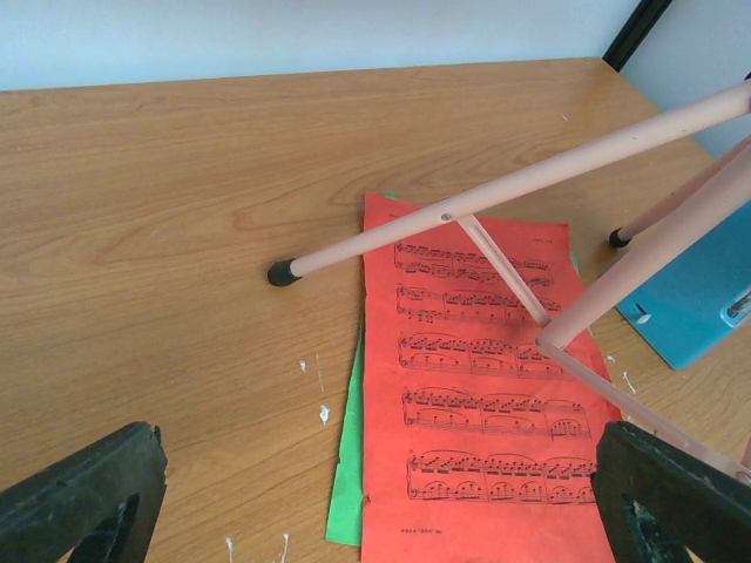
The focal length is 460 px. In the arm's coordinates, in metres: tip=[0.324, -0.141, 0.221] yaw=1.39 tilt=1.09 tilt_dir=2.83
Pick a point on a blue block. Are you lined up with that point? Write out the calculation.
Blue block: at (694, 298)
Where the gripper would land if lowered straight down: (284, 560)
Gap right in the image: about 0.315 m
Gap up in the image: about 0.195 m
Image right, in the arm's axes = (cos(yaw), sin(yaw)) = (cos(1.39), sin(1.39)) = (0.180, 0.984)
Image up, in the arm's axes = (-sin(yaw), cos(yaw)) = (-0.984, 0.180)
Move = gap right * image right + gap up * image up = 0.315 * (0.180, 0.984) + 0.195 * (-0.984, 0.180) = (-0.135, 0.345) m
New position = tip + move = (0.324, -0.141) + (-0.135, 0.345) = (0.189, 0.204) m
Distance to move = sqrt((-0.135)^2 + 0.345^2) = 0.370 m
Lined up (within 0.02 m)? 0.370 >= 0.02, so no
